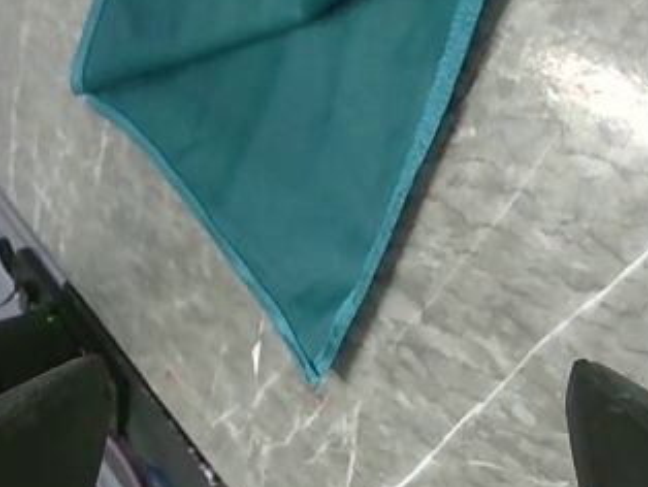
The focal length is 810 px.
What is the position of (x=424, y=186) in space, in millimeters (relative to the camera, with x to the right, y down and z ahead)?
(35, -20, 283)

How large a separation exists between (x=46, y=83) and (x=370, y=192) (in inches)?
13.93

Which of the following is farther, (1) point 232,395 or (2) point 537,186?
(1) point 232,395

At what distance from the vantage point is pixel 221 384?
456 millimetres

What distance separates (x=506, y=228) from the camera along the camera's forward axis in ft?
0.84

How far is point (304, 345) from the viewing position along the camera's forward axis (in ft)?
1.17

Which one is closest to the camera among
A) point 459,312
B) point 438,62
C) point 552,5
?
point 552,5

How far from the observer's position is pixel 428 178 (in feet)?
0.92

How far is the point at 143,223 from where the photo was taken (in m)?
0.49

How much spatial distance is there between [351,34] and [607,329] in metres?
0.14

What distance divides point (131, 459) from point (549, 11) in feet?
1.56

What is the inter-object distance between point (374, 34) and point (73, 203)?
365mm

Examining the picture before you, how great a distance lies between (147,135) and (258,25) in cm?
13.2

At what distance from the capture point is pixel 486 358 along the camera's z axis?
0.906 ft

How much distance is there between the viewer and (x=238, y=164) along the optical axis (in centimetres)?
37.9

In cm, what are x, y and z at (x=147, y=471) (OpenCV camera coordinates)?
(-12.7, 16.4, 58.2)

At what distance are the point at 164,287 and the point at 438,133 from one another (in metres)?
0.27

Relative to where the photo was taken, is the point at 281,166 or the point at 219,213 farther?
the point at 219,213

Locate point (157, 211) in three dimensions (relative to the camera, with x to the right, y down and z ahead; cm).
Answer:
(-9.5, -1.8, 47.0)

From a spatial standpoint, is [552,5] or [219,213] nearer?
[552,5]

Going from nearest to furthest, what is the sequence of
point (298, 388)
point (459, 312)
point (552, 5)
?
point (552, 5) → point (459, 312) → point (298, 388)

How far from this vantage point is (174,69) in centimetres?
40.9

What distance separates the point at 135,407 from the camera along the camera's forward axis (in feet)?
1.91
